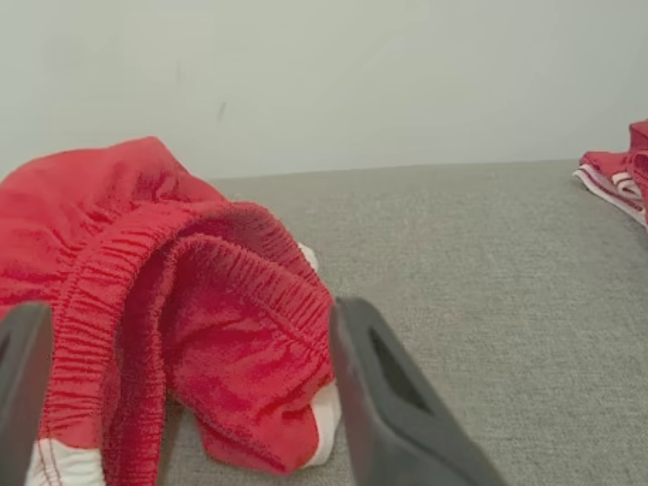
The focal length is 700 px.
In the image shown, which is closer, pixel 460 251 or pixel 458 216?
pixel 460 251

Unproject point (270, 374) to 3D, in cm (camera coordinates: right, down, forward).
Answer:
(-1.6, 4.1, 21.1)

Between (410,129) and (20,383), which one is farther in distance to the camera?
(410,129)

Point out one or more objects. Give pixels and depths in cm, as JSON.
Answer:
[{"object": "crumpled red garment", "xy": [102, 223], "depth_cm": 20.7}]

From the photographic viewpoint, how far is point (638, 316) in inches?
11.20

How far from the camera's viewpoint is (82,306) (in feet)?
0.59

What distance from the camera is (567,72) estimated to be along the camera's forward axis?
58.6cm

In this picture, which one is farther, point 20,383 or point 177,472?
point 177,472

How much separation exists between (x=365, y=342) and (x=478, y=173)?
348 mm

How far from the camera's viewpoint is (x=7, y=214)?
0.20 meters

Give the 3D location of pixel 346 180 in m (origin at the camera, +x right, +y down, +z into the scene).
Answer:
(0.013, -0.038, 0.436)

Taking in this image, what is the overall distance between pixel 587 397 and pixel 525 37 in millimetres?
398

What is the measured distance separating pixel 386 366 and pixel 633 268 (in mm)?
252

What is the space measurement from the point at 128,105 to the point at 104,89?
0.03m

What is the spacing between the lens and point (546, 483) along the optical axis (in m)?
0.21

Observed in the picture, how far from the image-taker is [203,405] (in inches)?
8.37

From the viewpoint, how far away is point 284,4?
56.4cm

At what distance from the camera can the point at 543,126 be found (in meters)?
0.60
